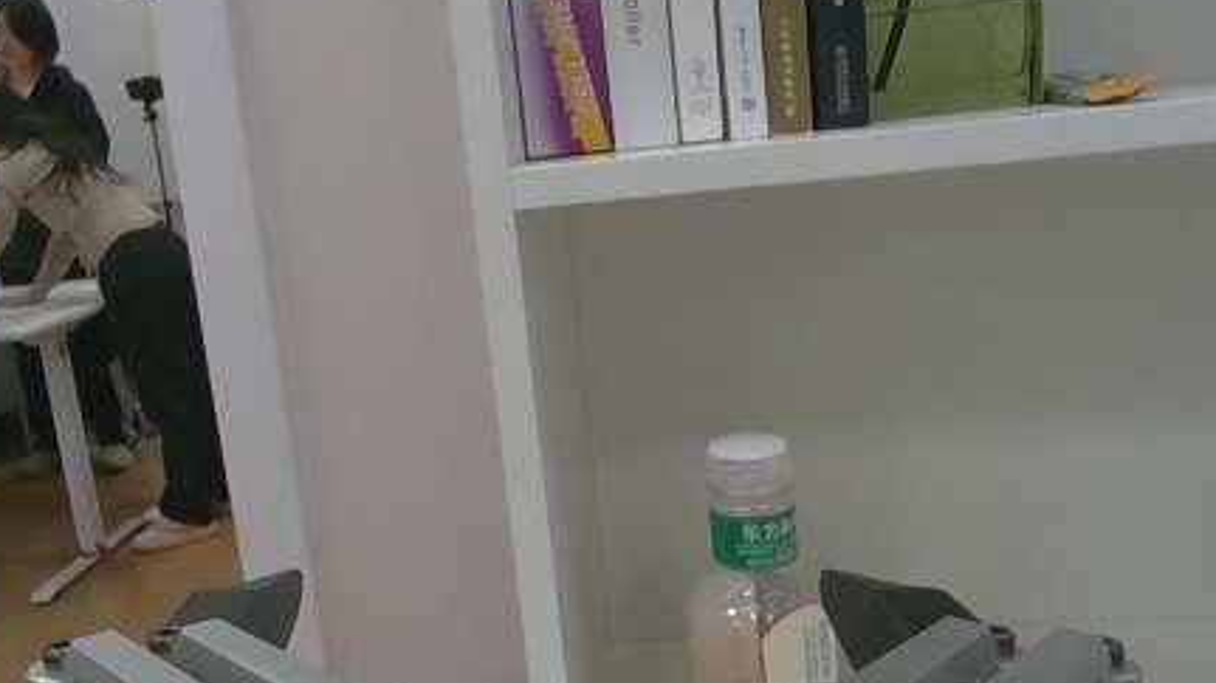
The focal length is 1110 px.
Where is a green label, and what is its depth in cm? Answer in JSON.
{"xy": [749, 540], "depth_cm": 52.1}
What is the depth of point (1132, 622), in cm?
72.3
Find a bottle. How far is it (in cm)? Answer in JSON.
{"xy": [763, 630], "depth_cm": 51.6}
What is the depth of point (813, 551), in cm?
74.5
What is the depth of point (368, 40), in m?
0.729
